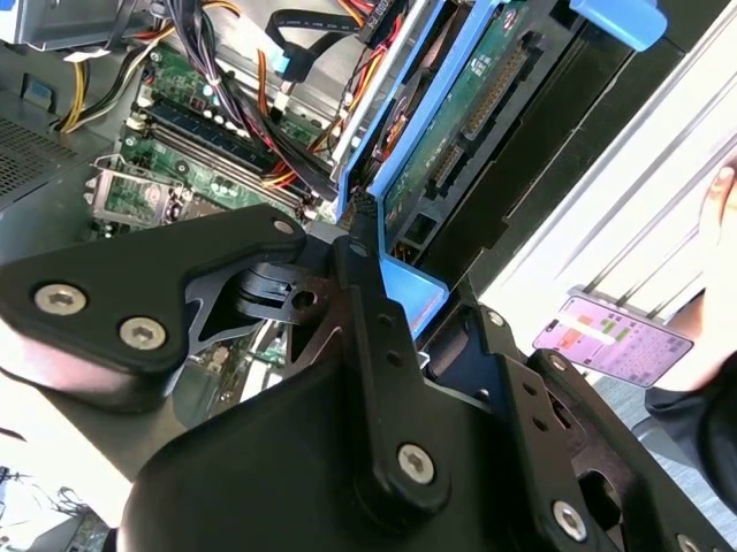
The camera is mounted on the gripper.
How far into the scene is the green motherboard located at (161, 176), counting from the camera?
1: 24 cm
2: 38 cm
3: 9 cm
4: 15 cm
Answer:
2
